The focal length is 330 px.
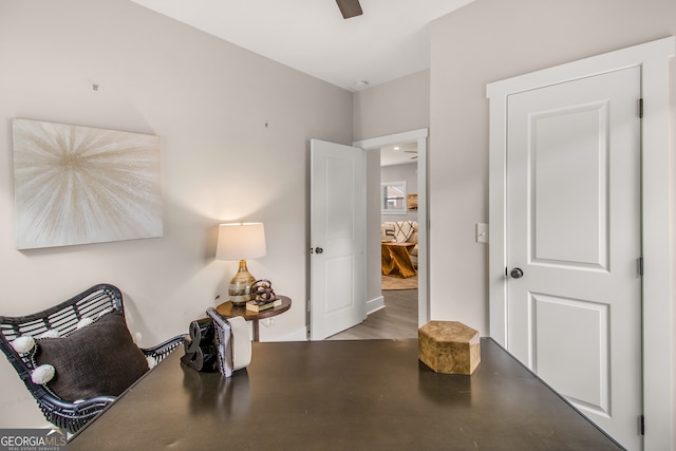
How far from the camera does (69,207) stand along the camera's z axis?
1.85 m

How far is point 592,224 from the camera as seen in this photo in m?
1.73

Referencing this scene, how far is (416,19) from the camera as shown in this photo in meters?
2.38

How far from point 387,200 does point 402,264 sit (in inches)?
116

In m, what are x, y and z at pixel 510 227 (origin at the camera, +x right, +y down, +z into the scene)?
(1.06, 0.01, 2.01)

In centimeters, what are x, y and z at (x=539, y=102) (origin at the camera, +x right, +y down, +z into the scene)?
(116, -71, 189)

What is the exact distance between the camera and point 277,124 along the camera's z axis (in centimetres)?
307

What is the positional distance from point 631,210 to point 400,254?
15.6 feet

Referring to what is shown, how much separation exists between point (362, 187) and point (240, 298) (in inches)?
77.5

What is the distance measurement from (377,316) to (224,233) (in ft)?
7.87

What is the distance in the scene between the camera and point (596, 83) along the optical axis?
1.71 meters

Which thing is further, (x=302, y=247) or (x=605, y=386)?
(x=302, y=247)

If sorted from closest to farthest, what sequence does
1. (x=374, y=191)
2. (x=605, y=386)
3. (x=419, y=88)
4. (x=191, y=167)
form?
(x=605, y=386)
(x=191, y=167)
(x=419, y=88)
(x=374, y=191)

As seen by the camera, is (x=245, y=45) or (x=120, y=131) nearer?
(x=120, y=131)

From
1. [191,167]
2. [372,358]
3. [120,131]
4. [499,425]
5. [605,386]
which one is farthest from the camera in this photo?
[191,167]

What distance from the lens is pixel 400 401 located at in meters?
0.78

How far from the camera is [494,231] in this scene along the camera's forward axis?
206cm

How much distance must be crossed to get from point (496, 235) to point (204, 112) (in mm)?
2278

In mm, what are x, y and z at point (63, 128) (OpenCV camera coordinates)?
(-1532, -543, 1833)

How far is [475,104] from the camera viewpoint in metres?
2.17

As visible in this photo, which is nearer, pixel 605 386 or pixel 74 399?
pixel 74 399

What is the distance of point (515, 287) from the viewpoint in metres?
2.01

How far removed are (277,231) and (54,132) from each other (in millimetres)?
1733
